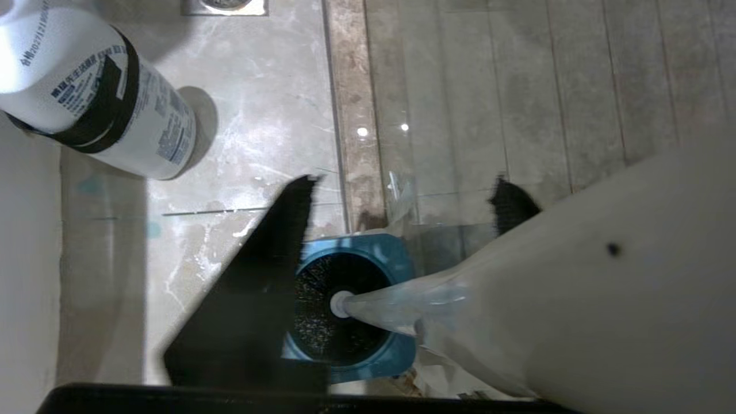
Guess how far pixel (301,58) is from the lens.
A. 25.3 cm B. 14.2 cm C. 45.2 cm D. 80.6 cm
C. 45.2 cm

Along the viewing direction, how far away is pixel (35,62)?
A. 38.0 cm B. 11.1 cm C. 20.6 cm D. 70.2 cm
C. 20.6 cm

What's the range from the camera to pixel (240,42)?
A. 24.0 cm B. 44.9 cm
B. 44.9 cm

As seen in the photo, which lies farther from the camera: pixel (51,350) or pixel (376,253)?
A. pixel (376,253) B. pixel (51,350)
B. pixel (51,350)

What's the distance between pixel (141,326) and pixel (35,62)?
A. 43.1 cm B. 28.8 cm C. 12.8 cm D. 19.2 cm
B. 28.8 cm

